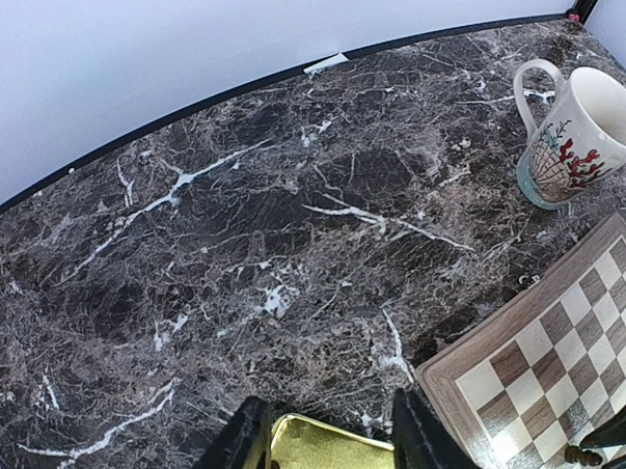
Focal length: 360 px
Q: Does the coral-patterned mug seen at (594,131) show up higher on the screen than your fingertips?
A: yes
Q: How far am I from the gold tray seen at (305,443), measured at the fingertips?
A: 210 mm
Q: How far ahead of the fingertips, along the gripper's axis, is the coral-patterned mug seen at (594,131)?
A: 168 mm
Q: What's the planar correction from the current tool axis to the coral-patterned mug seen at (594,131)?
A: 211 mm right and 63 mm up
